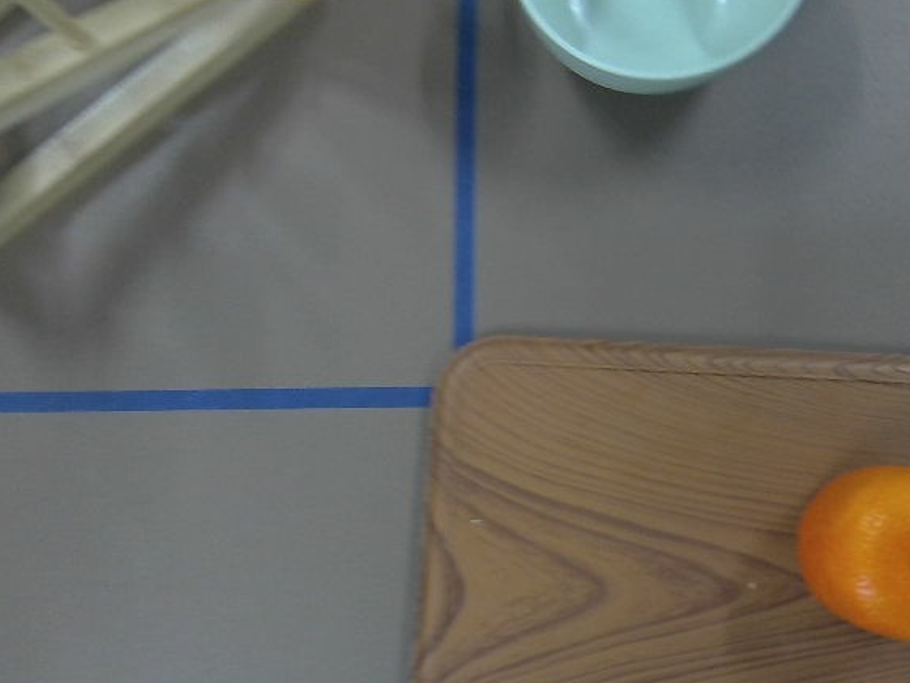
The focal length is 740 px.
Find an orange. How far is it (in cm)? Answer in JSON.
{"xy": [898, 554], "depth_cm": 28.8}
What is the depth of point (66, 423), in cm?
36.2
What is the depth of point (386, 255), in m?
0.37
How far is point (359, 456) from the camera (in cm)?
35.8
